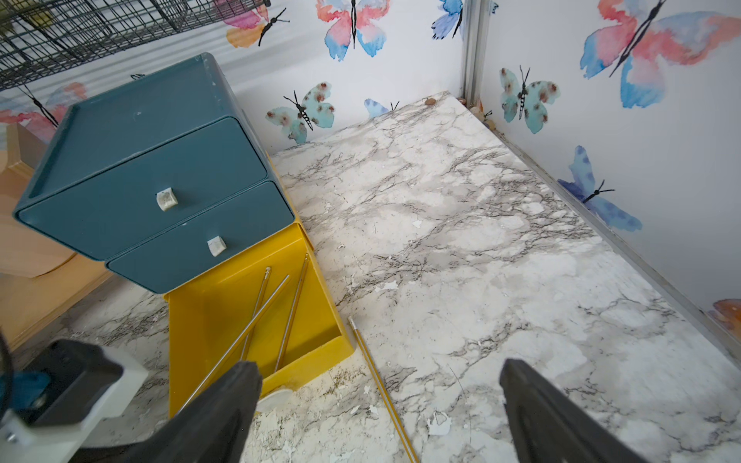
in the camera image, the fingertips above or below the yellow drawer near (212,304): below
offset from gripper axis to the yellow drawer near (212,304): left: 0.241 m, down: 0.177 m
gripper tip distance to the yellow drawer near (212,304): 0.380 m
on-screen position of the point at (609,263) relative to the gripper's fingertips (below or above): above
